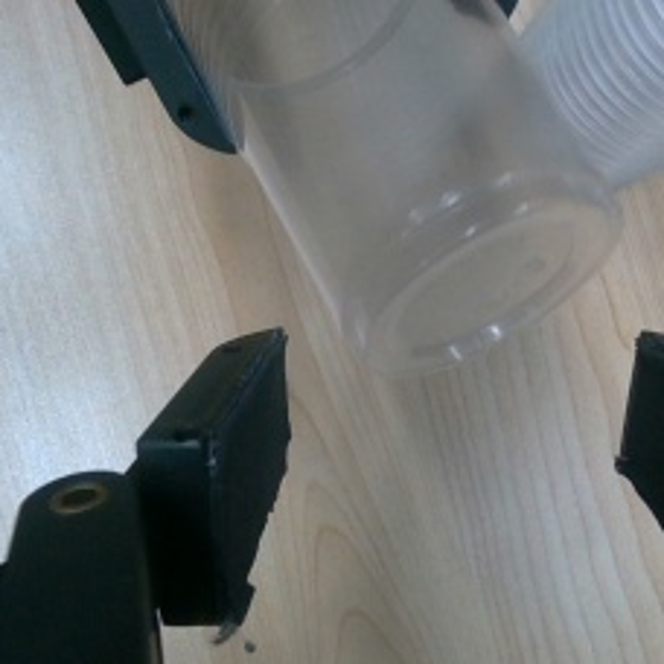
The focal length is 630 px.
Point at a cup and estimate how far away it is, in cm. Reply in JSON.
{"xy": [435, 187], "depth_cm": 9.5}
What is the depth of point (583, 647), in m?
0.23
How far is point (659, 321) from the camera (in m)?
0.25
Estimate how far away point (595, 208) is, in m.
0.10
